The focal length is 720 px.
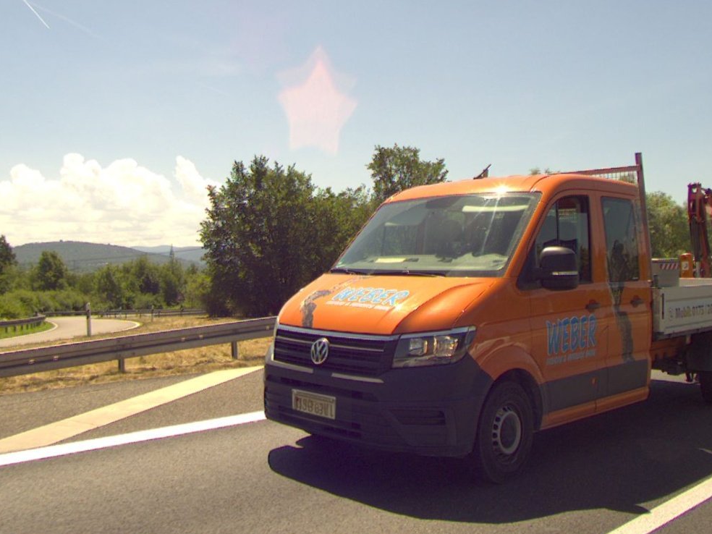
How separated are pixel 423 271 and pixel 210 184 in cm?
3489

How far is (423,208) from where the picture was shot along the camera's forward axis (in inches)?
277

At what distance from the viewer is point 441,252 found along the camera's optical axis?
6.44 m

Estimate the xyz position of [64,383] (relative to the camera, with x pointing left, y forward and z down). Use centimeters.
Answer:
(366, 870, 141)

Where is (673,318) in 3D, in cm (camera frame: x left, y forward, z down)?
(-295, 711, 46)

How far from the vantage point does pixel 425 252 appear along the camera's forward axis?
21.9 feet

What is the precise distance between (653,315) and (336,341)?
3024 mm

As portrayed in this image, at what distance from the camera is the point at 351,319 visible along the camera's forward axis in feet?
18.9

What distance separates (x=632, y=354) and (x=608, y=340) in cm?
50

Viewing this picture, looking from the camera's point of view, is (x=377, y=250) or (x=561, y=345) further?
(x=377, y=250)

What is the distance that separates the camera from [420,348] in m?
5.14

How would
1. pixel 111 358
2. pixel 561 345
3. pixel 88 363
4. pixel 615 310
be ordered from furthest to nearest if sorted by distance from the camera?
pixel 88 363 → pixel 111 358 → pixel 615 310 → pixel 561 345

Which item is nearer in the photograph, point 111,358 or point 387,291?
point 387,291

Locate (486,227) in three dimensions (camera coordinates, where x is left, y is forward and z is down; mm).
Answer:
(-1426, 8161, -419)

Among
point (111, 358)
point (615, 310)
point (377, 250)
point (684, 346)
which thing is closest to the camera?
point (615, 310)

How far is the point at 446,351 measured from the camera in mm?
5185

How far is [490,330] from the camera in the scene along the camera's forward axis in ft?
16.7

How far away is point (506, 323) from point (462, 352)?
1.19 ft

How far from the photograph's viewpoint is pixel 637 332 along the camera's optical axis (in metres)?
6.63

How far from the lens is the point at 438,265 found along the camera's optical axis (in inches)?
232

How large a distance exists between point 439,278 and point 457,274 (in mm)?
139

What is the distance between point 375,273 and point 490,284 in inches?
47.7

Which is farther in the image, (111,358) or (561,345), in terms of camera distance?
(111,358)
